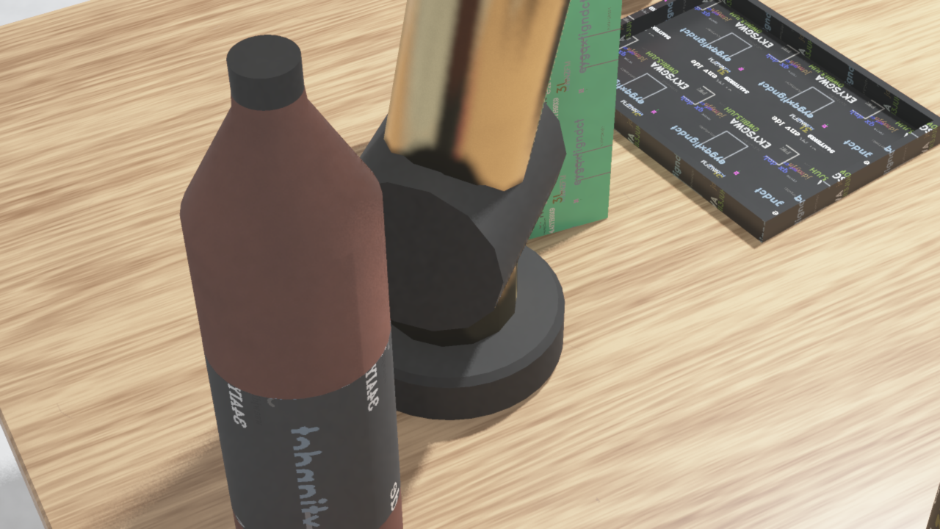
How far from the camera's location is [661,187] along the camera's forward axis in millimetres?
1057

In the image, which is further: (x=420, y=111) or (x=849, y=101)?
(x=849, y=101)

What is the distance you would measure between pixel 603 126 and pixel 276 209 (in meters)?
0.367

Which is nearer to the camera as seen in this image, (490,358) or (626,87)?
(490,358)

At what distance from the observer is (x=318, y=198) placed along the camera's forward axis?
660 millimetres

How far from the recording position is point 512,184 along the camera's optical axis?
838mm

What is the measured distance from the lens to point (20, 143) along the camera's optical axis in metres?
1.098

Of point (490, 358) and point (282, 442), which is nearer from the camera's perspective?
point (282, 442)

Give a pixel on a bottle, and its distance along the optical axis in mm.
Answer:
(294, 306), 677 mm

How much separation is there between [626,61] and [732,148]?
119 millimetres

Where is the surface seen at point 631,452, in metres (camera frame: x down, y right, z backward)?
(0.105, 0.090, -0.893)

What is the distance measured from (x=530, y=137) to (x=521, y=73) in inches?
2.21

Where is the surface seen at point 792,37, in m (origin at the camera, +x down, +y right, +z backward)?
(-0.164, 0.234, -1.161)

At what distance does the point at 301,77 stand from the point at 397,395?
29.9 centimetres

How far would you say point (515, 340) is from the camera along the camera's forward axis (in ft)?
2.978

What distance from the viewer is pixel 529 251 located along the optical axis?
0.962m

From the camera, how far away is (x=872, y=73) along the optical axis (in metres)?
1.116

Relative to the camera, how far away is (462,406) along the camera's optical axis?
89.9 cm
